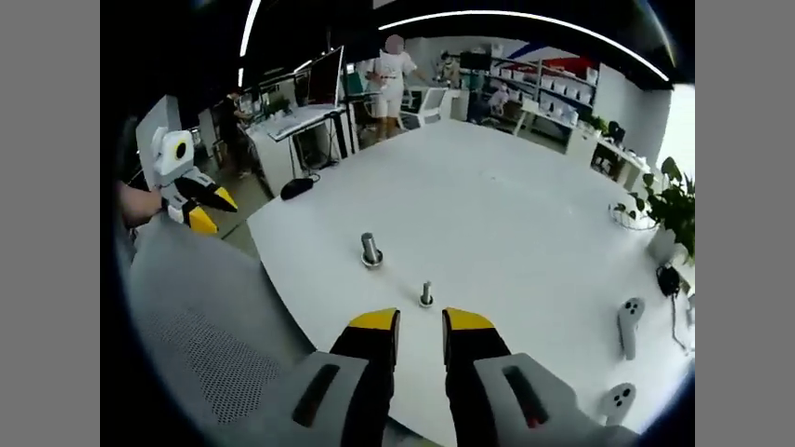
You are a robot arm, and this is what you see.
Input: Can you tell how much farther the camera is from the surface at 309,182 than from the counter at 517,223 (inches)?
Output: 5.6 inches.
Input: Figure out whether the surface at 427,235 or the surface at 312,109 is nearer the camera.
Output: The surface at 427,235.
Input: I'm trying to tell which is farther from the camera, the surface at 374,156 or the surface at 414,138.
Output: The surface at 414,138.
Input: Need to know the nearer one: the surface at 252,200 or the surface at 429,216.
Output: The surface at 429,216.
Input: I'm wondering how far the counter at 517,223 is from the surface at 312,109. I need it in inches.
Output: 37.3 inches.
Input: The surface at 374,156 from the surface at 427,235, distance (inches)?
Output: 16.6 inches.
